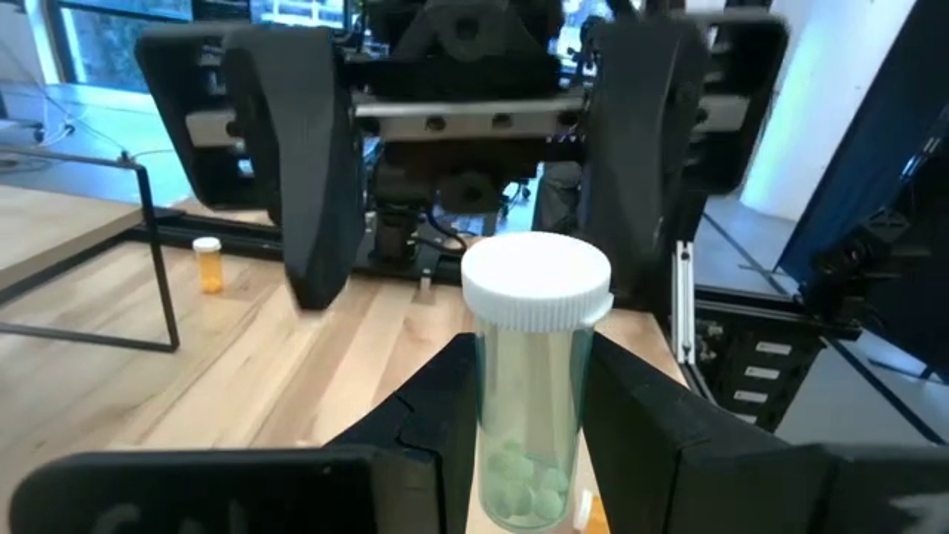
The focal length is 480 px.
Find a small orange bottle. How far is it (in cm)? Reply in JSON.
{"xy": [205, 245], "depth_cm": 53.4}
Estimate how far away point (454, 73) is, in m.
0.145
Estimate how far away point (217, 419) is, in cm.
39.0
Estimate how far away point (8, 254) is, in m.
0.301
